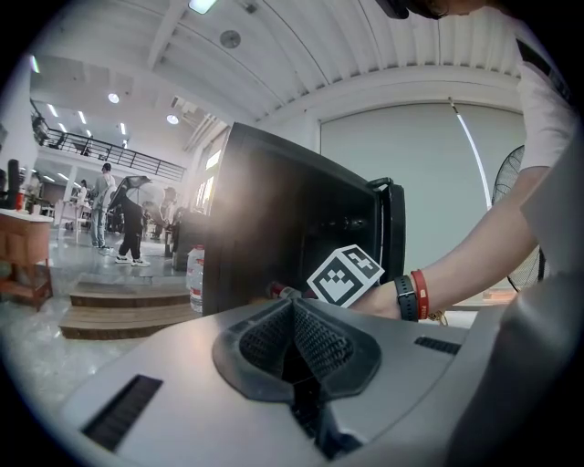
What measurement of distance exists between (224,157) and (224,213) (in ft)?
0.265

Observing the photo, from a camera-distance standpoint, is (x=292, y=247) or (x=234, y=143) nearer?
(x=234, y=143)

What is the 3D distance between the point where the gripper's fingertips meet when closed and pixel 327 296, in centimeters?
7.3

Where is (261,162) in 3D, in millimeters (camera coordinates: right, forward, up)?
(-53, 221, 120)

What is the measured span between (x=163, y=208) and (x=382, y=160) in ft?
21.434

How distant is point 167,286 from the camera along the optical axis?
4.028 feet

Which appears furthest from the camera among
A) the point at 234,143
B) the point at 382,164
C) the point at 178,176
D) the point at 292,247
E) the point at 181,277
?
the point at 178,176

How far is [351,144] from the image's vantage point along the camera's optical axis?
4.824ft

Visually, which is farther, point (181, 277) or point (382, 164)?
point (181, 277)

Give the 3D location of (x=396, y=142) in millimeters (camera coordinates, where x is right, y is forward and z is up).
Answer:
(1169, 1164, 1001)

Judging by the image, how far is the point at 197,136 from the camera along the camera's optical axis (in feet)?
15.656

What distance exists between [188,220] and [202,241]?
1.307ft

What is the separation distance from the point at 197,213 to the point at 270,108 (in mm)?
2151

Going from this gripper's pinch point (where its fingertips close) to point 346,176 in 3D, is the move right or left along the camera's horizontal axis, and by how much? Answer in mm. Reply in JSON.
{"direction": "right", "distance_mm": 114}

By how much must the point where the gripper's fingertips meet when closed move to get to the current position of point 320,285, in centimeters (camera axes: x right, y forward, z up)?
(3.1, 6.6, -1.8)

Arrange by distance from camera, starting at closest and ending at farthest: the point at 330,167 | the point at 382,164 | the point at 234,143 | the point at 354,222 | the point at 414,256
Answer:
the point at 234,143 < the point at 330,167 < the point at 354,222 < the point at 414,256 < the point at 382,164

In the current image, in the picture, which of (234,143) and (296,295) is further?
(296,295)

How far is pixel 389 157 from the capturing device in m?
1.213

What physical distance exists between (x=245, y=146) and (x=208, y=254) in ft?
0.533

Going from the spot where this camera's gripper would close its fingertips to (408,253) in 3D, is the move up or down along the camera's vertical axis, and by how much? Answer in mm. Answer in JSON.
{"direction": "down", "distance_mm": 145}

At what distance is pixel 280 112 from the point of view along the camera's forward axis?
6.035 feet

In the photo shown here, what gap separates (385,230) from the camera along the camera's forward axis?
318 millimetres

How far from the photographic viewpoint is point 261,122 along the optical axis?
6.920 ft

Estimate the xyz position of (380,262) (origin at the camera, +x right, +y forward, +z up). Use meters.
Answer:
(0.229, 0.316, -0.078)

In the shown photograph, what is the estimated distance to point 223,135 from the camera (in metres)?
4.462

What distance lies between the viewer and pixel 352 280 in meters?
0.151

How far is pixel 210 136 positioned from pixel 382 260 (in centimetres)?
726.6
